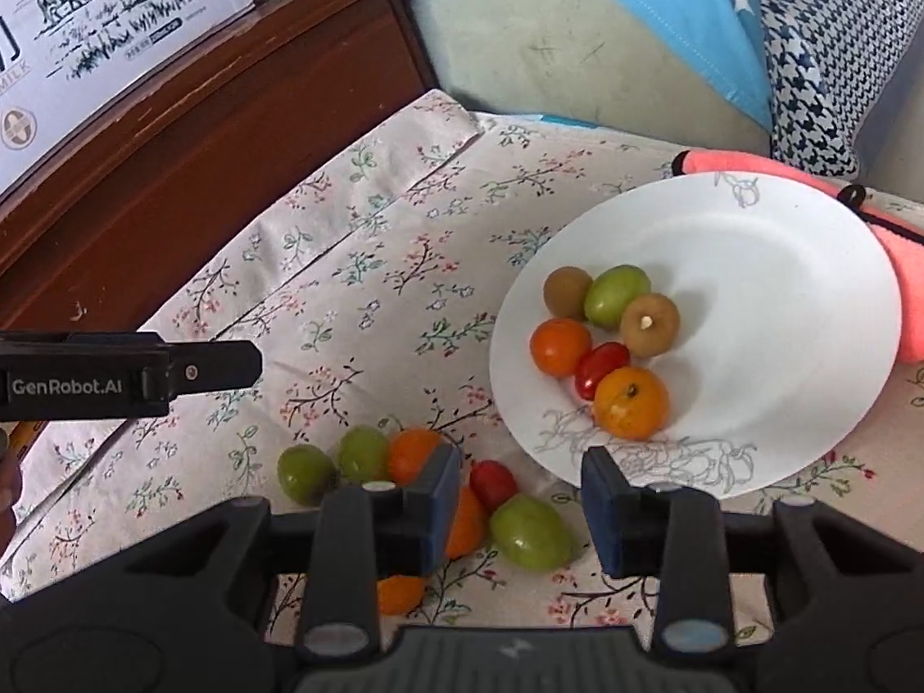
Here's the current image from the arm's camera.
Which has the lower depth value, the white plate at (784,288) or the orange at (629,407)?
The orange
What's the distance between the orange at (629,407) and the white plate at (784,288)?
11.0 cm
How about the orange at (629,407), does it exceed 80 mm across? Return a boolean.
False
